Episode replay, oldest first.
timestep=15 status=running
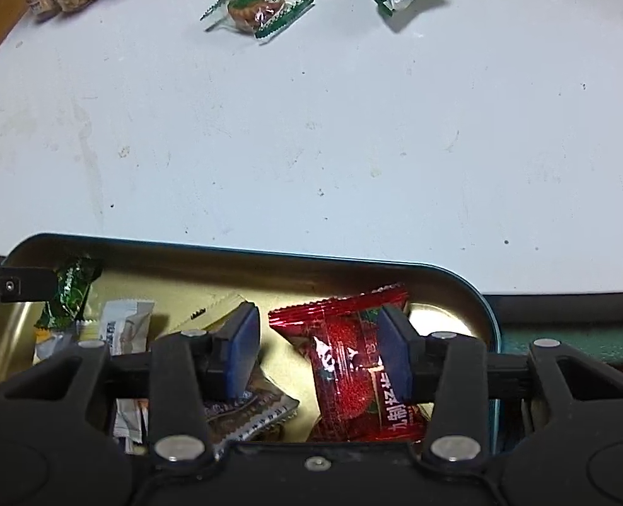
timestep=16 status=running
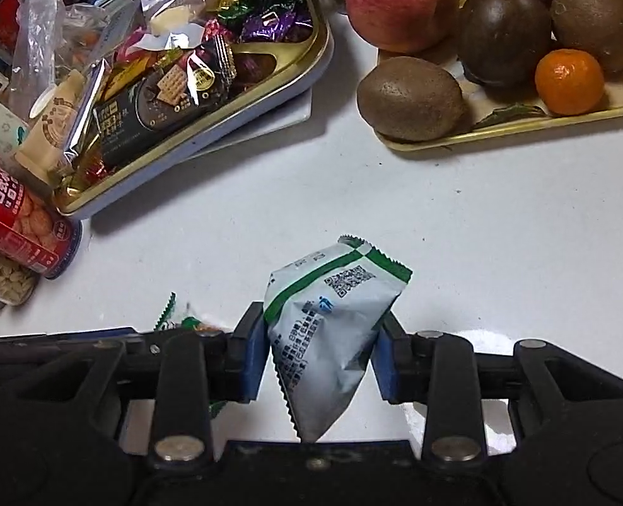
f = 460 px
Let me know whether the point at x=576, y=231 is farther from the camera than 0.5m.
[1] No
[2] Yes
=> 1
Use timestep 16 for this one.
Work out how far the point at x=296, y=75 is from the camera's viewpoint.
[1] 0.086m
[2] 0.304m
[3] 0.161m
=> 2
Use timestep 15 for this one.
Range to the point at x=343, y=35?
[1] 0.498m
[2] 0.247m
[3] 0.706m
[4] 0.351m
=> 4
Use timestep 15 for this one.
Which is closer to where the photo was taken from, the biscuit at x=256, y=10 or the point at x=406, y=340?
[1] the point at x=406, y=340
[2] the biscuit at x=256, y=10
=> 1
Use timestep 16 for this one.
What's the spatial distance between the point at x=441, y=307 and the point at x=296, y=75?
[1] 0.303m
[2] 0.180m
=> 2
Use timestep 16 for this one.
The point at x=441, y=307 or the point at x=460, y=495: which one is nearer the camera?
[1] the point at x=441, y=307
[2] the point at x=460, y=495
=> 2
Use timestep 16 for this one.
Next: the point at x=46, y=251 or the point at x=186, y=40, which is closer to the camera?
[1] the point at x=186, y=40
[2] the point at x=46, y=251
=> 1
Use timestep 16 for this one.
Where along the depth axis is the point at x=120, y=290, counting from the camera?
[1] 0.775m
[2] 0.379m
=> 2
